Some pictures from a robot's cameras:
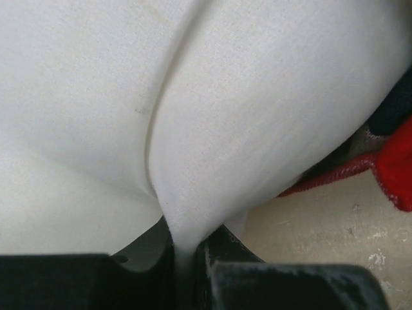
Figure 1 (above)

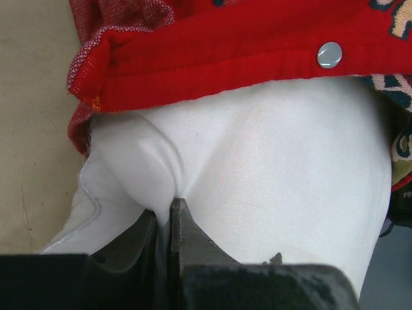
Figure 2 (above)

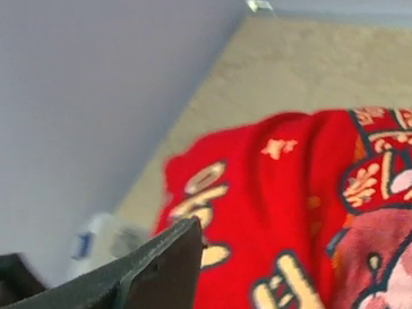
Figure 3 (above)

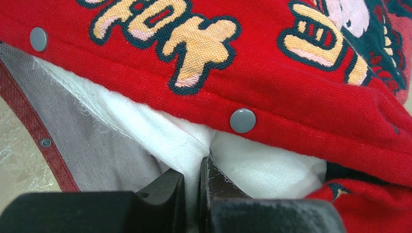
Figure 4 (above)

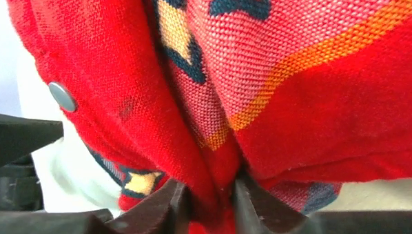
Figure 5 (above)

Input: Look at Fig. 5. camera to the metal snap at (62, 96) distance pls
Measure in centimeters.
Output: About 11.7 centimeters from the camera.
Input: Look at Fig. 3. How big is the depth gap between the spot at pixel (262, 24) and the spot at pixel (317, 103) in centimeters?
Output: It's 16.6 centimeters deeper.
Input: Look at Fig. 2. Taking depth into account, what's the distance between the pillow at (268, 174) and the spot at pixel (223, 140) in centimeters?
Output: About 3.4 centimeters.
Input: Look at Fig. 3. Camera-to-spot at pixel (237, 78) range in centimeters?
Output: Its depth is about 79.4 centimeters.
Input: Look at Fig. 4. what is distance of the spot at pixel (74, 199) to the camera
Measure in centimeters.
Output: It's roughly 3.3 centimeters from the lens.
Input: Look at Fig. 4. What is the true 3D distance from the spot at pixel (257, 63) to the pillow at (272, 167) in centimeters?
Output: I get 7.2 centimeters.
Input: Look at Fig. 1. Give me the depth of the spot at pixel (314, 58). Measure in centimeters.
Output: It's about 8.9 centimeters away.
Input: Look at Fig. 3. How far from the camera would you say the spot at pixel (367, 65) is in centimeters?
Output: It's 64.9 centimeters away.
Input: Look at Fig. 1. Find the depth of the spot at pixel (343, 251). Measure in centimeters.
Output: Maybe 23.5 centimeters.
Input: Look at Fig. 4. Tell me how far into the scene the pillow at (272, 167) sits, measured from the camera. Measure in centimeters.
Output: Maybe 14.2 centimeters.
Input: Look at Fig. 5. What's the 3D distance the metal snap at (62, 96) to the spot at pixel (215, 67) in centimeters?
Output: Around 6.8 centimeters.
